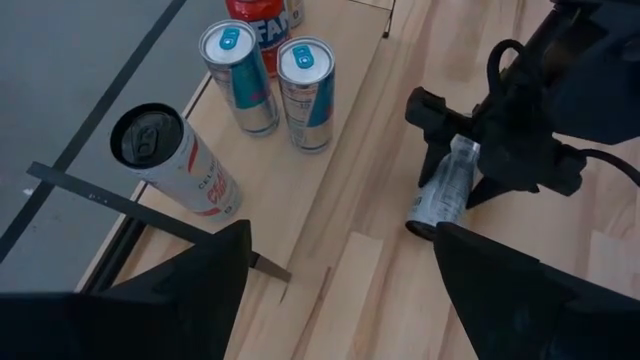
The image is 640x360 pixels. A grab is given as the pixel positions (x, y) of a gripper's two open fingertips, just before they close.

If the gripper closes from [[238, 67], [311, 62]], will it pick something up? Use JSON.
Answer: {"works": false, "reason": "finger_hits_object"}

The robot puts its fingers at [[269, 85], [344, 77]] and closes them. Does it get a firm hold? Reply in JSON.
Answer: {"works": true}

